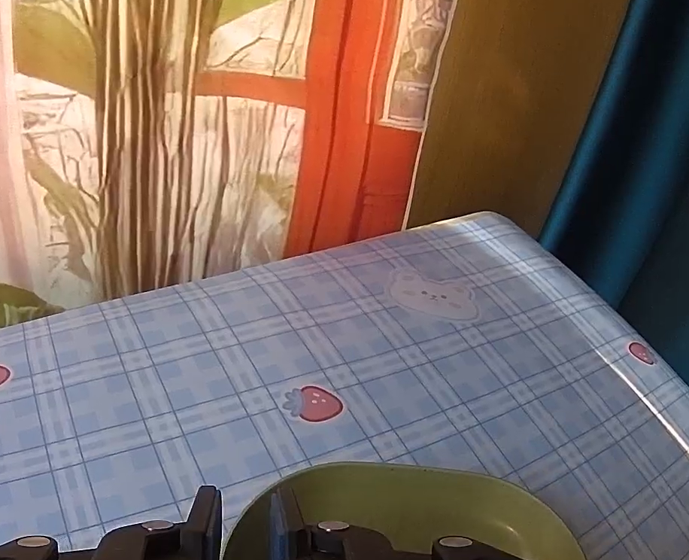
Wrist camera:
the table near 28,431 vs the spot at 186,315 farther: The spot at 186,315.
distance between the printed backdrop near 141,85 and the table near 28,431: 218 mm.
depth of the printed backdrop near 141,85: 324 mm.
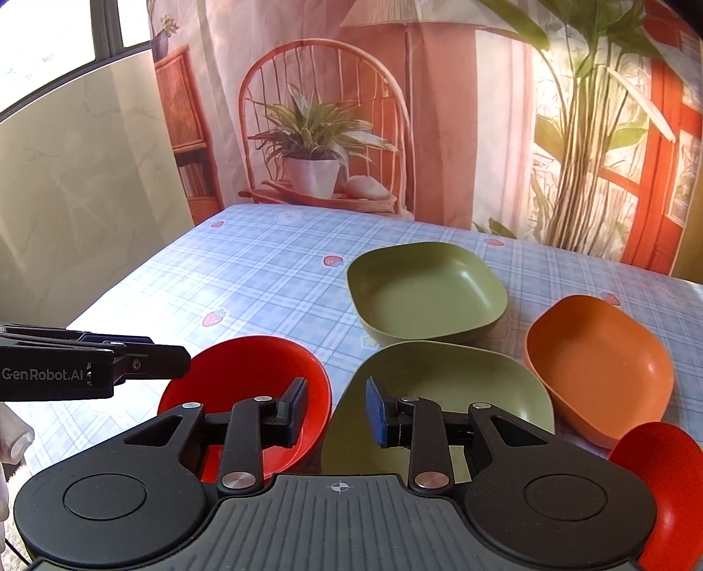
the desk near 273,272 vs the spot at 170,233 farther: The spot at 170,233.
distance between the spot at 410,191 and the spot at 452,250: 271 mm.
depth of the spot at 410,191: 575 mm.
